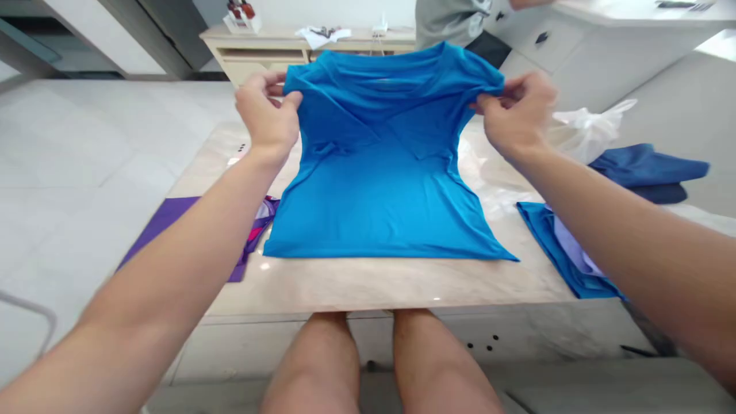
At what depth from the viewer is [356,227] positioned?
38.6 cm

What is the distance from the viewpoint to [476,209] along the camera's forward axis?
42.1 cm

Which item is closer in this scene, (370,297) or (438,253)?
(370,297)

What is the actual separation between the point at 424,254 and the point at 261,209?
0.37m

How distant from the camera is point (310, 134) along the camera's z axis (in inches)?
15.22

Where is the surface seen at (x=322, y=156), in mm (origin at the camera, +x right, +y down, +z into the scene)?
(-105, -168, 441)

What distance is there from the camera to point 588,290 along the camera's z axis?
1.051 ft

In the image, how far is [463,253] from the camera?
0.36 metres

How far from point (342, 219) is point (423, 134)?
320mm

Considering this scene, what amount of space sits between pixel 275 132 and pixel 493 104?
0.982 ft

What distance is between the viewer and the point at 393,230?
1.258 ft

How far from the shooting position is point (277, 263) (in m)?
0.34

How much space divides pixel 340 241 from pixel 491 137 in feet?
1.11

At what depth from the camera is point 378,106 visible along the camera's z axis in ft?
1.07

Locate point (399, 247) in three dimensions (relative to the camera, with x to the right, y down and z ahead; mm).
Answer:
(70, 106, 360)

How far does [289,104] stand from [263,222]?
28.8cm

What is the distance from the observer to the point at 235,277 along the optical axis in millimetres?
320

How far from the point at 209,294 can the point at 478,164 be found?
0.92 m

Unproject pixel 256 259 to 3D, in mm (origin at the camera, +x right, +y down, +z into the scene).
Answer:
(-209, 134, 346)
